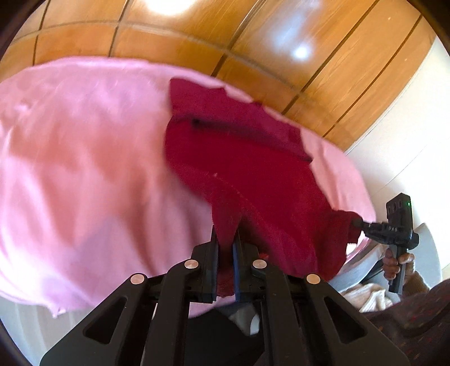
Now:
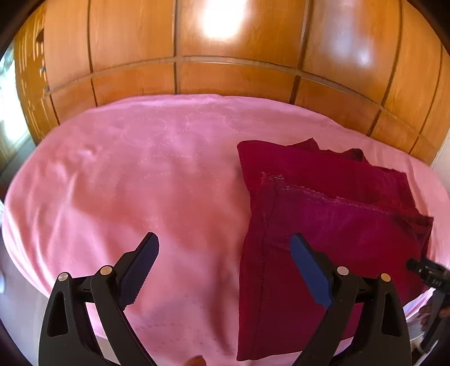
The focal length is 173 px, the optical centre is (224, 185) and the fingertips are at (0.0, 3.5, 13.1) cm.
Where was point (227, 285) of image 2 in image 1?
[148, 209]
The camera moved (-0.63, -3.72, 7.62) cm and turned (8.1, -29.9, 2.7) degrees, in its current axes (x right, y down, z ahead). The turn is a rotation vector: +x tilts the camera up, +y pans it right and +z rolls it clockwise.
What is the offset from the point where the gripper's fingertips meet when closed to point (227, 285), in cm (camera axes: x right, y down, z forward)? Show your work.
Same point in image 1: (148, 209)
Lens distortion: too large to triangulate
Estimated depth ≈ 15.4 cm
Right of the camera ≈ 0.3 cm
Down from the camera ≈ 10.1 cm
Offset = (right, down, depth) - fingertips = (0.3, 10.1, 15.4) - (0.0, 3.5, 13.1) = (0.3, 6.6, 2.3) cm
Between the fingers? no
